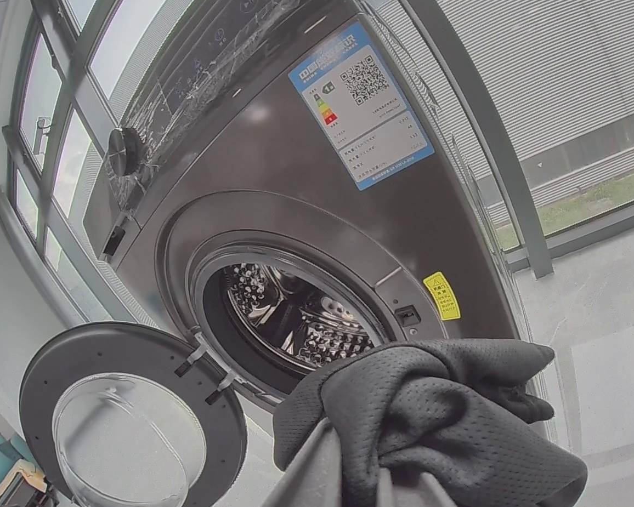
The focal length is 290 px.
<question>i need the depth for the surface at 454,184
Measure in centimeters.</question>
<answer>19.8 cm</answer>
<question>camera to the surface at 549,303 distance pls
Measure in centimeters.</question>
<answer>67.2 cm</answer>
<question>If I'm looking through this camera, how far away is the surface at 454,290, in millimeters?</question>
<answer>238 mm</answer>
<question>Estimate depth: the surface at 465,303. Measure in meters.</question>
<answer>0.239 m</answer>
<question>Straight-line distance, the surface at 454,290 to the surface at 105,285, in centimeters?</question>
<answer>309.3 cm</answer>
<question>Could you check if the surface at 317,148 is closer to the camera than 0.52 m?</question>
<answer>yes</answer>
